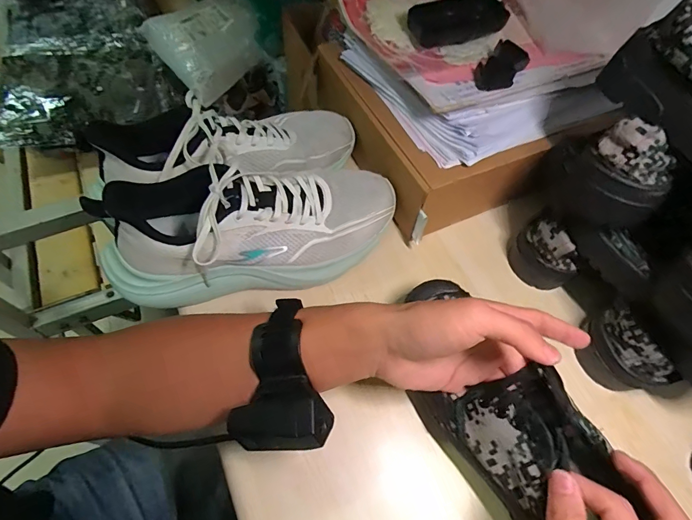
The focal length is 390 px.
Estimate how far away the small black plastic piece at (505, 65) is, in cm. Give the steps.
Edge pixels: (516, 44), (480, 90)
Actual span across the line of sight: about 6.2 cm
Span in pixels = sqrt((516 - 480)^2 + (90 - 44)^2) = 58 px
Distance from the camera = focal length * actual span / span in pixels = 390 * 6.2 / 58 = 41.7 cm
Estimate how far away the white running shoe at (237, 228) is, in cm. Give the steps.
Edge pixels: (99, 254), (394, 209)
Actual span across the line of sight: about 28.4 cm
Span in pixels = sqrt((394 - 99)^2 + (254 - 209)^2) = 298 px
Distance from the camera = focal length * actual span / span in pixels = 390 * 28.4 / 298 = 37.2 cm
